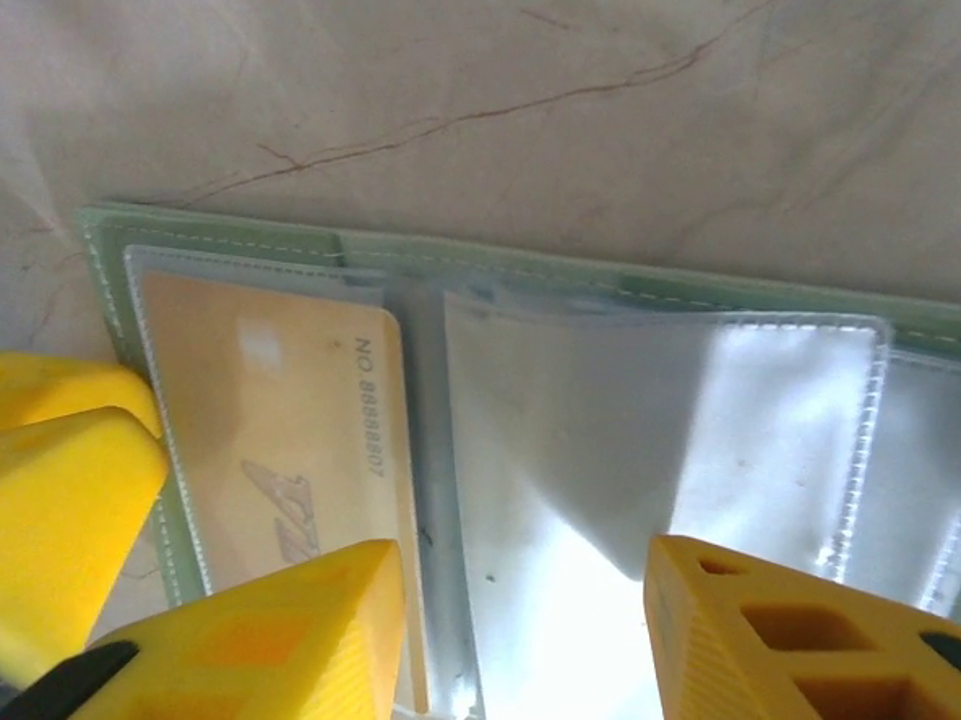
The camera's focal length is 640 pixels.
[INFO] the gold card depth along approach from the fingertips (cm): 2.7
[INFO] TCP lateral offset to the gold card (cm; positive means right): -4.2
